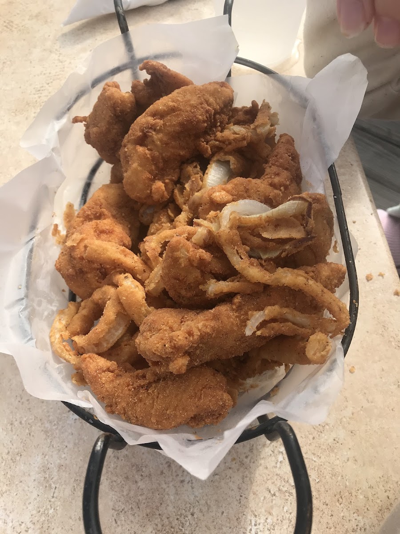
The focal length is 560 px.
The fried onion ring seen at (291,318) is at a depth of 35 centimetres.
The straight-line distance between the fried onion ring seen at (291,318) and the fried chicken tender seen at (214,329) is 5 centimetres.
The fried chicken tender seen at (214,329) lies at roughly 34 centimetres from the camera.
